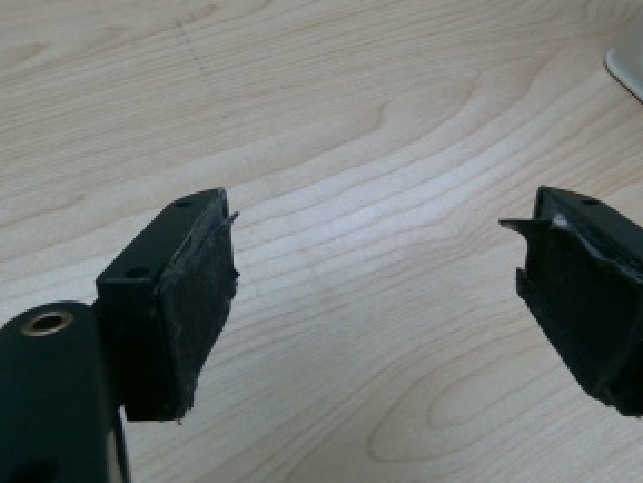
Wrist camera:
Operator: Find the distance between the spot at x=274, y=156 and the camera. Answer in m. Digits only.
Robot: 0.206
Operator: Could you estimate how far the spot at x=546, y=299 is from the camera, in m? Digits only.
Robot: 0.098
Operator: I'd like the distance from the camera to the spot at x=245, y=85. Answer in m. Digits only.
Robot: 0.226
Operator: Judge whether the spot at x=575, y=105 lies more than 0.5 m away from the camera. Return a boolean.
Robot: false
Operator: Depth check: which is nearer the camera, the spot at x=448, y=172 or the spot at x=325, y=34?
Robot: spot at x=448, y=172
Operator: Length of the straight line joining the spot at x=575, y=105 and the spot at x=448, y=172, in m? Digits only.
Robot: 0.083
